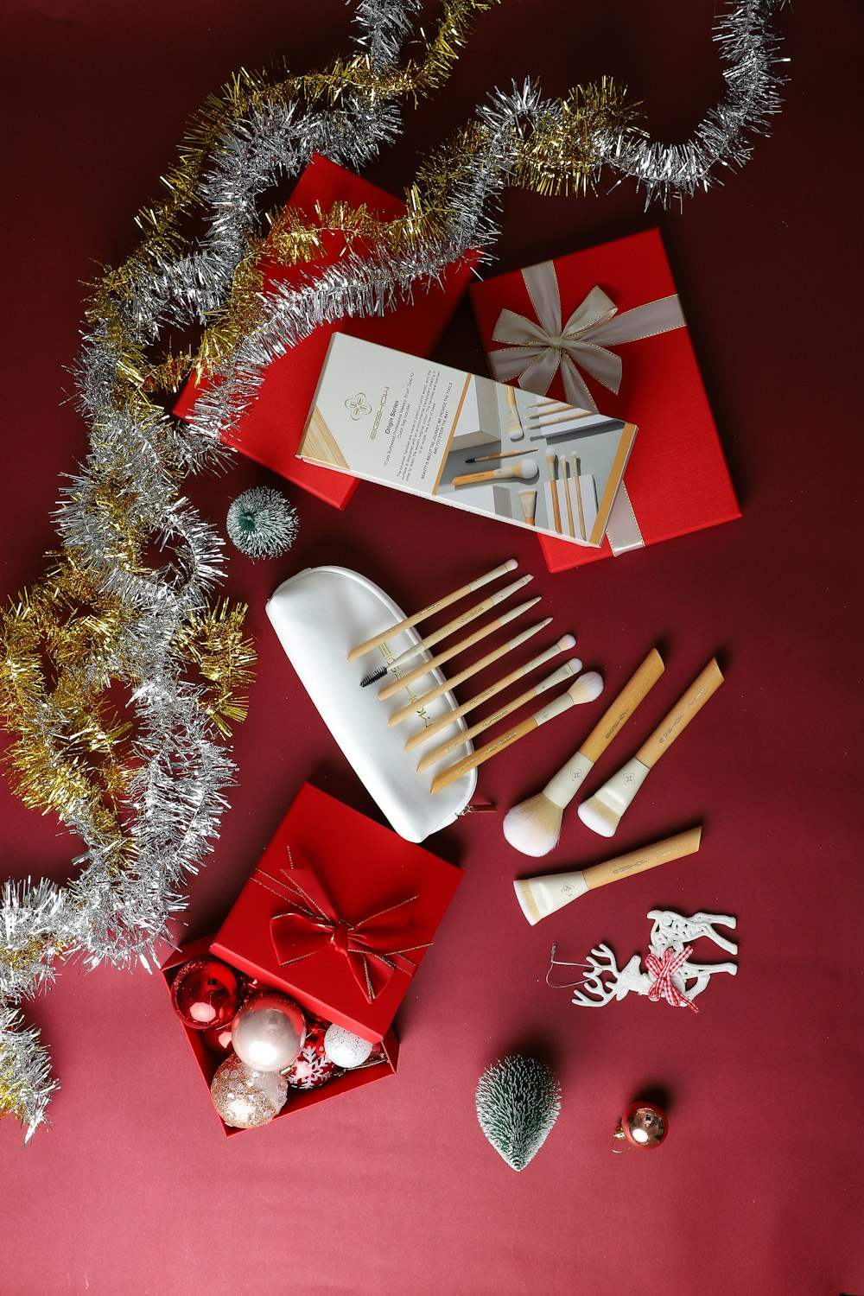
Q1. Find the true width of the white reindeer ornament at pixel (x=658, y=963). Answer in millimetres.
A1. 71 millimetres

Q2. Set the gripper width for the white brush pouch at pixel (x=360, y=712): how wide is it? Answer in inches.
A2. 3 inches

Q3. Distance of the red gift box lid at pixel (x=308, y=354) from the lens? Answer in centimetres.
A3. 65 centimetres

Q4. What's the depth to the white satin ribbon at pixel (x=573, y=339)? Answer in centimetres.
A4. 67 centimetres

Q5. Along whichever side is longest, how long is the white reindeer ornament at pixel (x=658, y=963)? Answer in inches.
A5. 5 inches

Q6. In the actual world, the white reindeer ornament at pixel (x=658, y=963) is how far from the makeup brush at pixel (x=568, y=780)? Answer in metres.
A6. 0.15 metres

